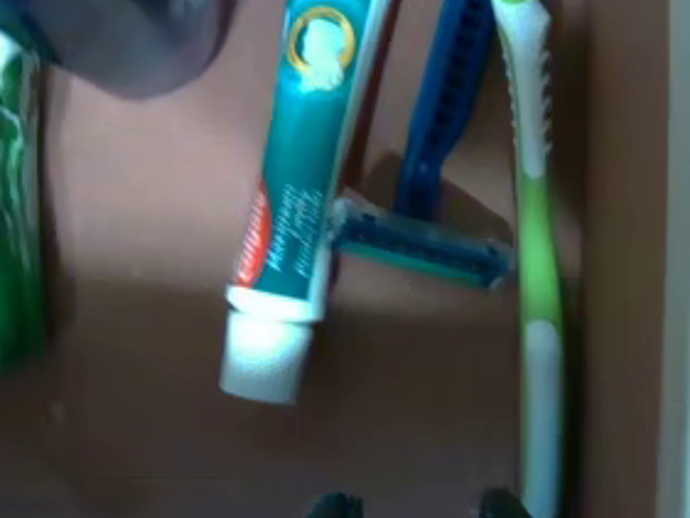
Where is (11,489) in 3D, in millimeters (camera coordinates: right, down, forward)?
(-82, 57, 202)

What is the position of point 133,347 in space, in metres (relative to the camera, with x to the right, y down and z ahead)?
(-0.051, 0.021, 0.197)

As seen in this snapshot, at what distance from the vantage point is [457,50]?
18.2 centimetres

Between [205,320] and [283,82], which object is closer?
[283,82]

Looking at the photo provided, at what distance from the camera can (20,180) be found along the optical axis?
7.34 inches

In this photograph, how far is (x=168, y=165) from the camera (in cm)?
19.6

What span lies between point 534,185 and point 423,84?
3.5 centimetres

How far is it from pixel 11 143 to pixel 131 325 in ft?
0.164

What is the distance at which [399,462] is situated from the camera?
0.188 metres

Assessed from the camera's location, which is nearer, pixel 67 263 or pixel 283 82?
pixel 283 82

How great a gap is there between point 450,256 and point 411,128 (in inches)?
1.23

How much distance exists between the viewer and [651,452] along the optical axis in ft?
0.341

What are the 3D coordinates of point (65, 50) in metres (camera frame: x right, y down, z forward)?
(-0.056, -0.042, 0.164)

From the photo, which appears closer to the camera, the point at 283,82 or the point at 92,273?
the point at 283,82

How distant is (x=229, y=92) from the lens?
0.633 ft

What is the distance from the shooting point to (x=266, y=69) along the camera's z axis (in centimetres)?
19.1

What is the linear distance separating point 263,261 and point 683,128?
0.094 metres

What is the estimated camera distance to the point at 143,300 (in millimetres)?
197

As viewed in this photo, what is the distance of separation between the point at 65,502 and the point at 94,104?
0.320 ft

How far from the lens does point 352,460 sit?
0.190 m
